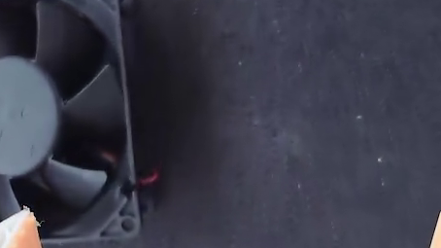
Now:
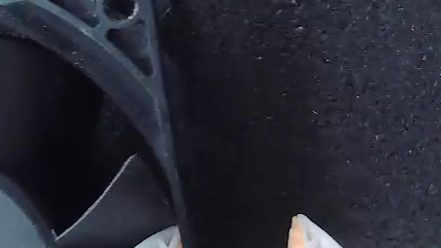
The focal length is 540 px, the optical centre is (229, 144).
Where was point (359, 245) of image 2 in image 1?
[237, 128]
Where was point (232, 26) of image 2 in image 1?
[162, 10]
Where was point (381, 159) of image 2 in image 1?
[243, 75]
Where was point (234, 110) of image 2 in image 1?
[163, 52]
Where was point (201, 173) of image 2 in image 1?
[146, 87]
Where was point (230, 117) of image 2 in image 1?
[161, 55]
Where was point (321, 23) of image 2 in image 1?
[206, 6]
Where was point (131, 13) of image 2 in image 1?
out of view
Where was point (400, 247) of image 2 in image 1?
[263, 130]
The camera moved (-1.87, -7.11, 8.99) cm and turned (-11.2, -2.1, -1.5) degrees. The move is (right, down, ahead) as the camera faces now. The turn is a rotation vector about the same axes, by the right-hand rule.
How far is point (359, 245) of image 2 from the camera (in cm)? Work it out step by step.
In image 1: (237, 128)
Lens distortion: too large to triangulate
Depth ≈ 11.9 cm
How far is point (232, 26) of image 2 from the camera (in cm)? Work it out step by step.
In image 1: (162, 10)
Lens distortion: too large to triangulate
Depth ≈ 10.6 cm
